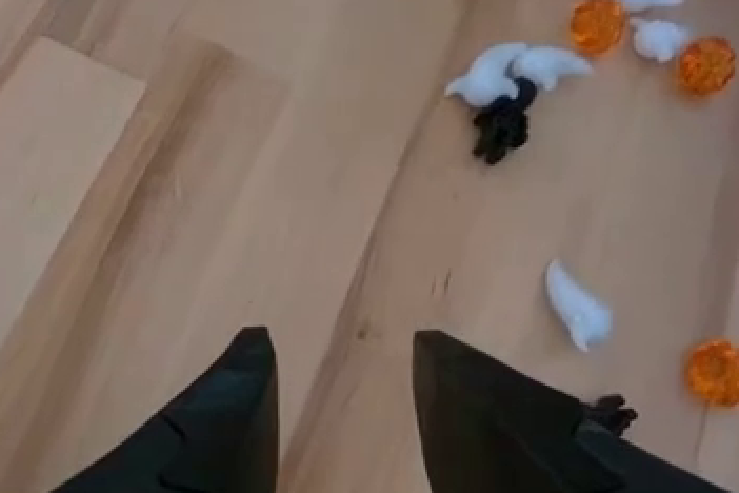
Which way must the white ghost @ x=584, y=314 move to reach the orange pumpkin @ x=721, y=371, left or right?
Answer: right
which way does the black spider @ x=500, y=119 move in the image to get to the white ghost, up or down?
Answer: down
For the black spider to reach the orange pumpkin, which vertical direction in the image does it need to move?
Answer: down
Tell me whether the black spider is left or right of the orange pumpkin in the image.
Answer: left
